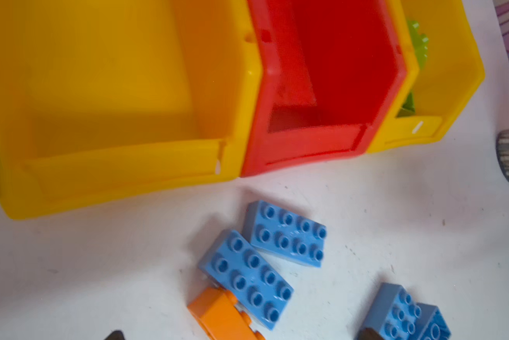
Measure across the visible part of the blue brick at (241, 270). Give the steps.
Actual span ≈ 6.5 cm
Opposite edges: (212, 245), (284, 307)
Apparent span = √((284 - 212)² + (307 - 245)²) = 95 px
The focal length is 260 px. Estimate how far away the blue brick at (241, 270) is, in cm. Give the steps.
Distance from the camera = focal length × actual span / apparent span = 260 × 6.5 / 95 = 17.8 cm
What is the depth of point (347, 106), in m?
0.221
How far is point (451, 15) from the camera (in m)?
0.248
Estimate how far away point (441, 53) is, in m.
0.260
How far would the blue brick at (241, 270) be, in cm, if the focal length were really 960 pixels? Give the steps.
Distance from the camera = focal length × actual span / apparent span = 960 × 6.5 / 95 = 65.7 cm
